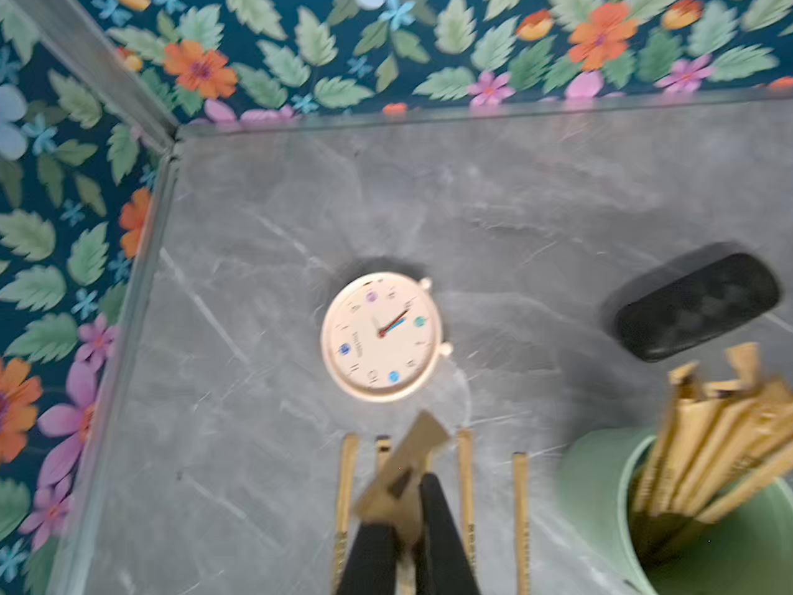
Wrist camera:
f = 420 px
Input: How long is the black case in actual size?
Output: 0.165 m
Input: How much distance separates the camera from the black case?
Output: 0.405 m
Input: What depth would a depth sensor at the camera report for the round pinkish clock?
Output: 0.433 m
